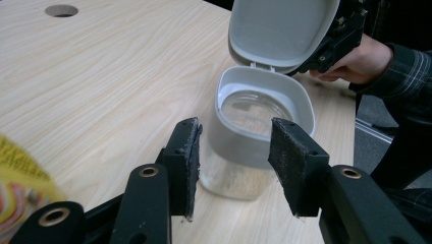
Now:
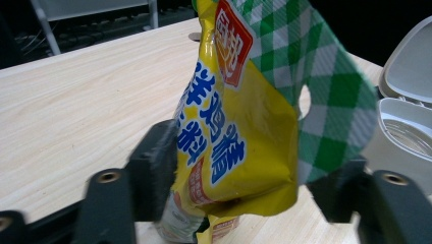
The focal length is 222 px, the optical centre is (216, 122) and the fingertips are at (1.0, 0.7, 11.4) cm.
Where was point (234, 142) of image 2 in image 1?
out of view
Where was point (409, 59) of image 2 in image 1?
[248, 15]
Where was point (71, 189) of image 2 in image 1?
out of view
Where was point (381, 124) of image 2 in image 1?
[216, 103]
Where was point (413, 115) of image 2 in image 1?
[266, 82]
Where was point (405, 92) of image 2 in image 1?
[254, 56]
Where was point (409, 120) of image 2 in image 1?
[264, 88]
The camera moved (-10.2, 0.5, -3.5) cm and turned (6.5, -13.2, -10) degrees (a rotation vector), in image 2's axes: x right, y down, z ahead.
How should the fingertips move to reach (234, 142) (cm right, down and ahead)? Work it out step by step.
Same point in image 1: out of view, so can't triangulate
Depth: about 8.0 cm
Right of the camera = (x - centre x) * depth / focal length = (234 - 216) * 8.0 / 222 = 0.6 cm
Down from the camera = (y - centre y) * depth / focal length = (142 - 122) * 8.0 / 222 = 0.7 cm
Offset = (right, down, depth) - fingertips = (0.6, 0.7, 8.0) - (1.0, 0.7, 11.4) = (-0.4, 0.0, -3.4) cm
Between the fingers? maybe
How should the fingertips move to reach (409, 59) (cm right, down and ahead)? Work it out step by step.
Same point in image 1: (248, 15)
Lens distortion: small
Without the rotation = (248, 15) rotated by (-6.5, 13.2, 10) degrees = (317, 50)
Parallax in x = 317 - 409 = -92 px
Pixels from centre = 317 - 216 = 101 px
Depth = (focal length * move right - pixels from centre * move ahead) / parallax = (222 * (-10.2) - 101 * (-3.5)) / (-92) = (-2264.4 - (-353.5)) / (-92) = -1910.9 / (-92) = 20.8 cm
Right of the camera: about 18.3 cm
Down from the camera: about -6.0 cm
Offset = (right, down, depth) - fingertips = (18.3, -6.0, 20.8) - (1.0, 0.7, 11.4) = (17.3, -6.7, 9.4) cm
Between the fingers? no
